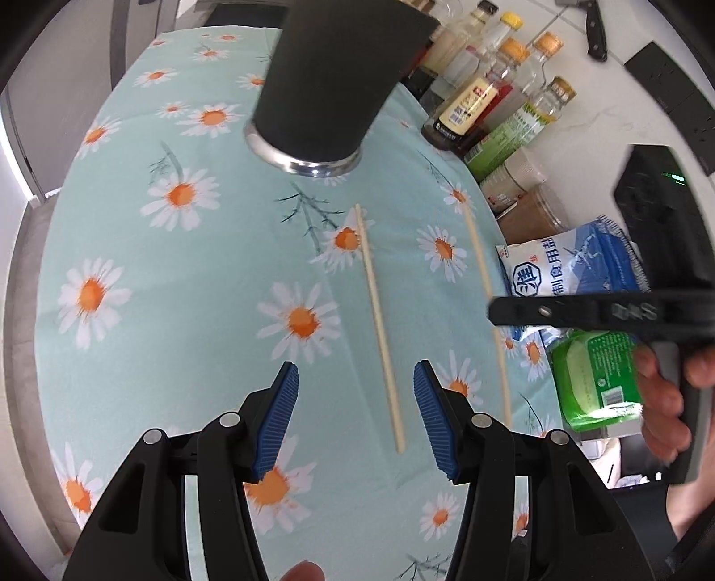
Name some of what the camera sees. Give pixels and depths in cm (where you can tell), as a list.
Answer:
- green packet (594,384)
- knife (594,30)
- daisy tablecloth (178,278): 14.5 cm

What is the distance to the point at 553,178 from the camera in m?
0.280

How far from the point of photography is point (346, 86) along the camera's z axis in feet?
0.487

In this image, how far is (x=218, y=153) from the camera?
0.616ft

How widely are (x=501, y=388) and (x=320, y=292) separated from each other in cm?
18.5

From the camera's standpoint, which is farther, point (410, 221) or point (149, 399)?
point (410, 221)

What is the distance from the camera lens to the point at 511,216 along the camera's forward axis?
0.293 meters

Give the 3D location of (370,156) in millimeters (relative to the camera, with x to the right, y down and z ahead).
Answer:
(11, -150, 263)

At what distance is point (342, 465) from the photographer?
147 mm

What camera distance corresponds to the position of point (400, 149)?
29.1 centimetres

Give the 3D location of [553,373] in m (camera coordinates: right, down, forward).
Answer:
(0.242, 0.093, 0.275)

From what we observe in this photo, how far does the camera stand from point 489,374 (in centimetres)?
22.3

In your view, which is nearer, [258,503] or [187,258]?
[258,503]

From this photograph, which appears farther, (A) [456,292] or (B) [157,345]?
(A) [456,292]

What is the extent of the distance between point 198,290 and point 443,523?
243mm

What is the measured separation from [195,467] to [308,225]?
17.4 centimetres

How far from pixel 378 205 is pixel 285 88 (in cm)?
13.1

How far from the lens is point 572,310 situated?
0.353 feet
